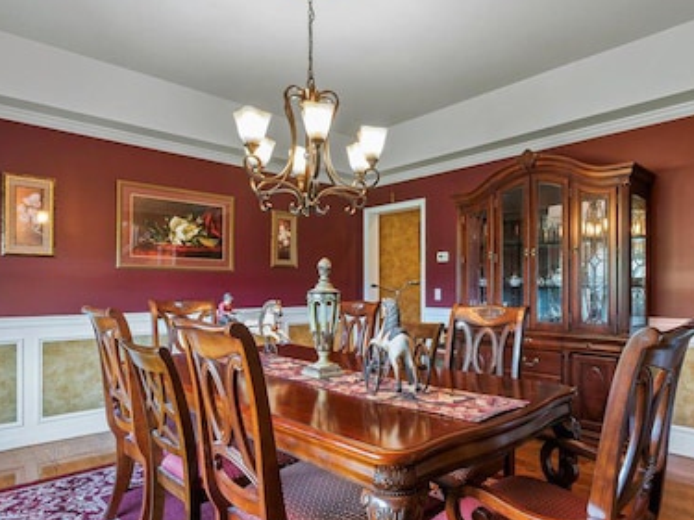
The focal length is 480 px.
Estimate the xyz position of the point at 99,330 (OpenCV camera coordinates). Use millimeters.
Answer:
(-1048, 310, 2154)

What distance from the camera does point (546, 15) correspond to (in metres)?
2.85

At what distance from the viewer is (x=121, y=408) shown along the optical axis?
2.23 meters

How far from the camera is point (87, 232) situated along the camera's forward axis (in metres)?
3.97

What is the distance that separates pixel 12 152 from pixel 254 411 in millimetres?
3469

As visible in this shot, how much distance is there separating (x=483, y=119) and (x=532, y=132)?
0.49 m

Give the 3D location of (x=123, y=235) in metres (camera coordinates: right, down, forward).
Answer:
(-1.79, -0.18, 4.11)

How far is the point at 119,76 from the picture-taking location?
392 centimetres

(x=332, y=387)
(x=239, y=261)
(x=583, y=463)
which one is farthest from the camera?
(x=239, y=261)

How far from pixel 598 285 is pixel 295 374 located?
2220 mm

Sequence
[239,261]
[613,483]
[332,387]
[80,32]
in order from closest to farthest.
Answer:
[613,483] → [332,387] → [80,32] → [239,261]

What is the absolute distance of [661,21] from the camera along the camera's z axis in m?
2.85

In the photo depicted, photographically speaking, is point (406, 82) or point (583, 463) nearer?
point (583, 463)

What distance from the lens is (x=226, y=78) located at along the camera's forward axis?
398cm

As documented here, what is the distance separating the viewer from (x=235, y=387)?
132 centimetres

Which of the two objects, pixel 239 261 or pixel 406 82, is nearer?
pixel 406 82

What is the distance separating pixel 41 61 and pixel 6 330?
6.15 feet

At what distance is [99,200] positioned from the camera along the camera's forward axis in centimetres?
404

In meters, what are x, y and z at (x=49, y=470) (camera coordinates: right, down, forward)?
(-1.83, 1.32, 3.10)

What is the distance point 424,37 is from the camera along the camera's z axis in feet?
10.4

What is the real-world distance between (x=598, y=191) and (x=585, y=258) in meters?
0.46

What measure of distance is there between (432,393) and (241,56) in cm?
289

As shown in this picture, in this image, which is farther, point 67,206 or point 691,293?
point 67,206
